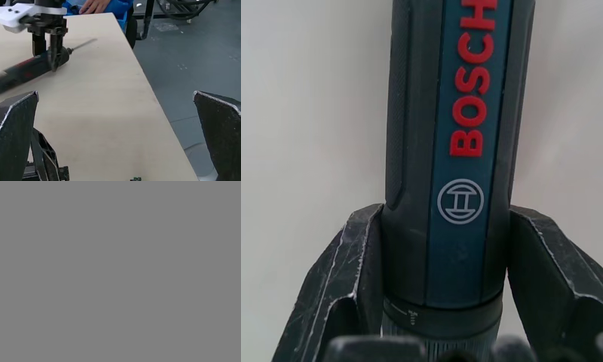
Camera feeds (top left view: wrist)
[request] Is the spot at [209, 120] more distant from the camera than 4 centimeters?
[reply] yes
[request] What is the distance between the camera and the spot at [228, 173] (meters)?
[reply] 0.081 meters
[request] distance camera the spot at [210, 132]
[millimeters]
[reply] 91 millimeters
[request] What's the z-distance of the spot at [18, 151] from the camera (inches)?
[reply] 2.9 inches
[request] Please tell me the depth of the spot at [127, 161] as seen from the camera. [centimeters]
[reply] 30.7 centimeters
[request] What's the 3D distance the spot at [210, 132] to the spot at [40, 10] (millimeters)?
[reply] 346 millimeters
